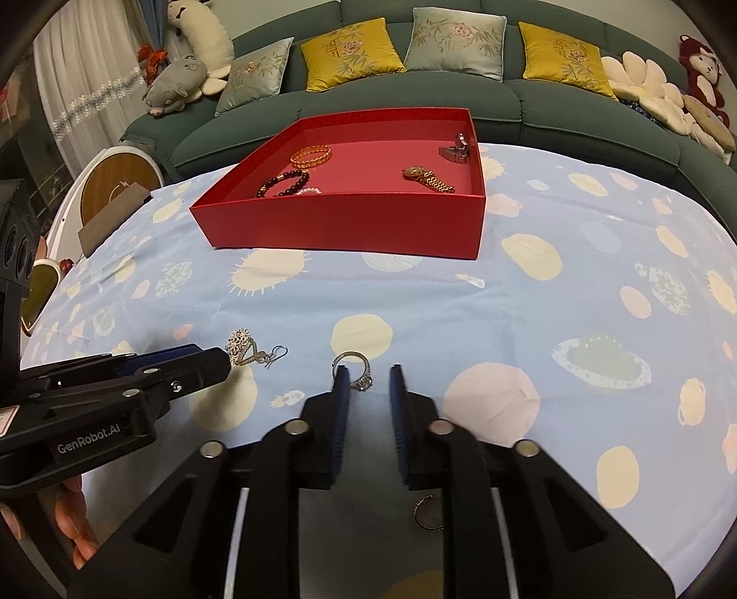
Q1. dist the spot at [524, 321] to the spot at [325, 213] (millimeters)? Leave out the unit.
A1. 142

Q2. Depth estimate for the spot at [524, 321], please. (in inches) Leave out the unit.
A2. 5.7

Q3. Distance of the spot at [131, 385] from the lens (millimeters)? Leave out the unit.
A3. 73

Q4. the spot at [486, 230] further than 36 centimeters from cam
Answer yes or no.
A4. no

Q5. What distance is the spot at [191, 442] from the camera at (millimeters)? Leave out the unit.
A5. 126

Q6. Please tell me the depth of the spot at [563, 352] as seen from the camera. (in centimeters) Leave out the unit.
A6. 12.7

